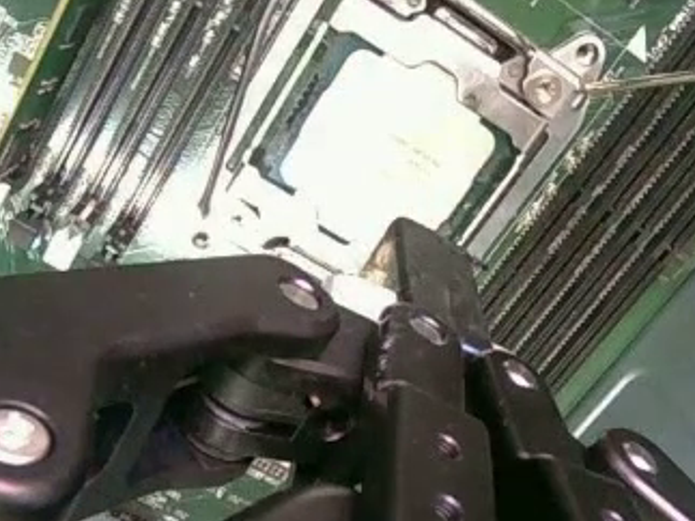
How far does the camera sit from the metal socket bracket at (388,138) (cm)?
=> About 21.6 centimetres from the camera.
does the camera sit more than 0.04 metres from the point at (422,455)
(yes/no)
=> yes
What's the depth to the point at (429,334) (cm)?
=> Maybe 12.8 centimetres.
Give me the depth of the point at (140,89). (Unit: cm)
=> 21.6 centimetres from the camera.
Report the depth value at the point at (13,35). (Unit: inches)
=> Around 8.4 inches.
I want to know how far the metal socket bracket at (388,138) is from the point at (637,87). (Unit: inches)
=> I'd say 2.5 inches.
